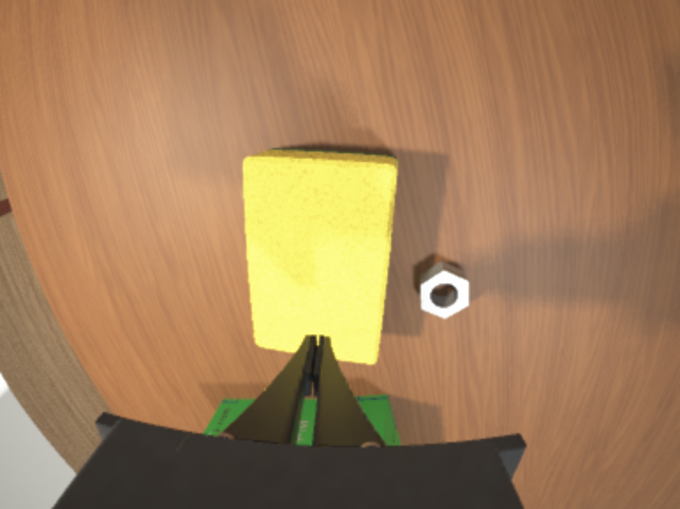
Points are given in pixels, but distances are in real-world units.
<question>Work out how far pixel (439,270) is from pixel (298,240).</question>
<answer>3.1 inches.</answer>
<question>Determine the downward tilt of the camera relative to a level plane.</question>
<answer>65 deg.</answer>
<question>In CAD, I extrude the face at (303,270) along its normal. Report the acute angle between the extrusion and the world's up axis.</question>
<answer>0 deg.</answer>
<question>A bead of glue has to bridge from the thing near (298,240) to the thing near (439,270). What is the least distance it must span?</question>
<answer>0.7 inches.</answer>
